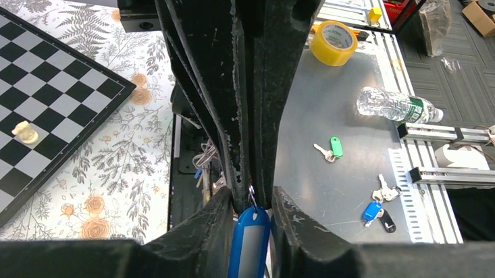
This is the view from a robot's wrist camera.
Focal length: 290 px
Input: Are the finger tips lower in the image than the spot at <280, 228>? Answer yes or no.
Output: No.
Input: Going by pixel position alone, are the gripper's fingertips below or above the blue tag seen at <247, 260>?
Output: Above.
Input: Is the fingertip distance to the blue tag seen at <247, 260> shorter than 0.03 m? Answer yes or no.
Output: No.
